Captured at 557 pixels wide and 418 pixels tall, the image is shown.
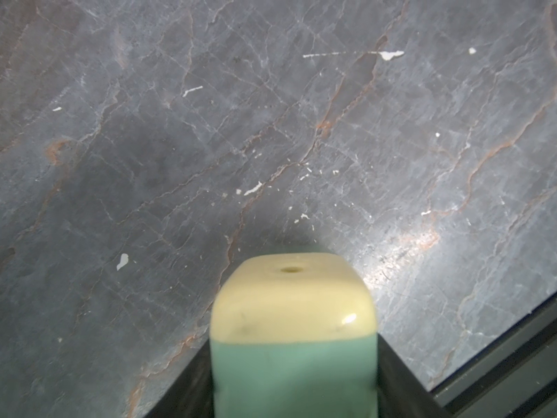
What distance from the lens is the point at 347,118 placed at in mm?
155

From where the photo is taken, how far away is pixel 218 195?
0.160 meters

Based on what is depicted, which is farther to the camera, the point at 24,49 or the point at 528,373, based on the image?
the point at 24,49

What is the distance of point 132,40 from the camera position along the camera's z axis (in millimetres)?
165

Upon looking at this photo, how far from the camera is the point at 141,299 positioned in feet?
0.535

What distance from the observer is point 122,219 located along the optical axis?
16.5 cm

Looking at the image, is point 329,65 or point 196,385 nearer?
point 196,385

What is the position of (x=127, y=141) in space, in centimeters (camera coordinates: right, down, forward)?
(-10.0, -4.2, 16.5)

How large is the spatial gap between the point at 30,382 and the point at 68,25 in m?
0.226

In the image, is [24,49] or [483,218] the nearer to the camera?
[483,218]

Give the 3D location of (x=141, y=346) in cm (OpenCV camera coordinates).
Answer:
(-9.1, 8.6, 16.3)

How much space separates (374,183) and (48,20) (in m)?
0.242

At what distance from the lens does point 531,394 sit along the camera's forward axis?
14.2 centimetres

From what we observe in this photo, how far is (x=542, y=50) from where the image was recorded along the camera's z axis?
147mm

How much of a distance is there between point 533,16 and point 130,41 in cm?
27.4

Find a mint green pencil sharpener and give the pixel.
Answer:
(293,315)

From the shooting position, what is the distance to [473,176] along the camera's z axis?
0.489ft

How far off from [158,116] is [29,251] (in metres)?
0.121
